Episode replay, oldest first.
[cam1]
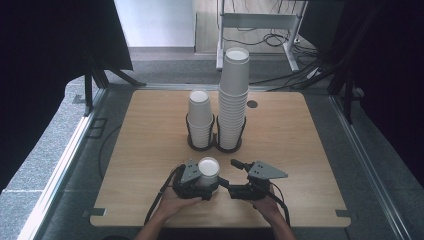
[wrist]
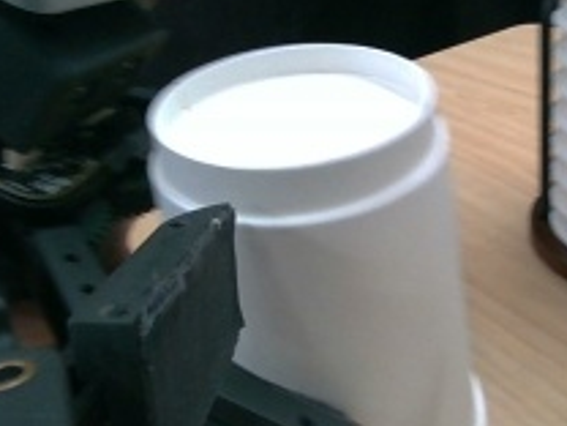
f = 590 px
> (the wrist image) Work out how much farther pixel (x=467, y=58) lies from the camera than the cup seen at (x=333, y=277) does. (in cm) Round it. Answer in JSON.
{"value_cm": 43}
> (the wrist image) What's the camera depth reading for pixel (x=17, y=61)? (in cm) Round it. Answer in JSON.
{"value_cm": 13}
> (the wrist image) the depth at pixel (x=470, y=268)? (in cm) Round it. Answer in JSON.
{"value_cm": 29}
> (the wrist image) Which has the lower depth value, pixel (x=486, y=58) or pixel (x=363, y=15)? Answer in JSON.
{"value": "pixel (x=486, y=58)"}
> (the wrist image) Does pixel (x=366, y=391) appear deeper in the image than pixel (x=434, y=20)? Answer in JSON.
{"value": false}
